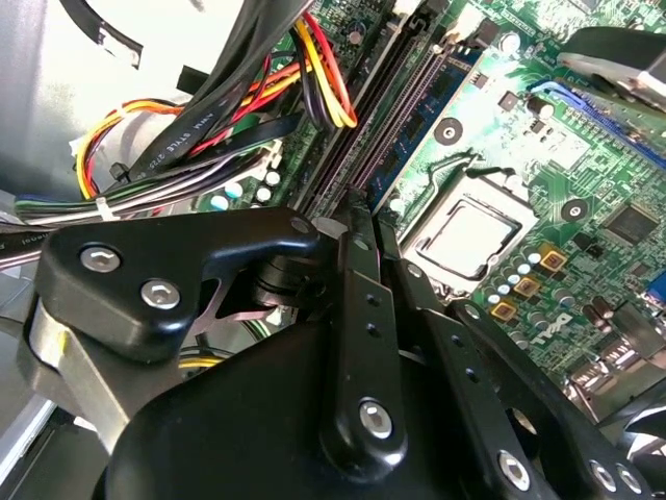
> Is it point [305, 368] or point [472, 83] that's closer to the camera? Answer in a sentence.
I'd say point [305, 368].
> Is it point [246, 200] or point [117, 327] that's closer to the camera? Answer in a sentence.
I'd say point [117, 327].
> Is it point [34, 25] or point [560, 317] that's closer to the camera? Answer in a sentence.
I'd say point [34, 25].
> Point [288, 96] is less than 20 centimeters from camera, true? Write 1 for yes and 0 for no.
1
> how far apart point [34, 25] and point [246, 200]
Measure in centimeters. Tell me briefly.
About 11.2 centimeters apart.
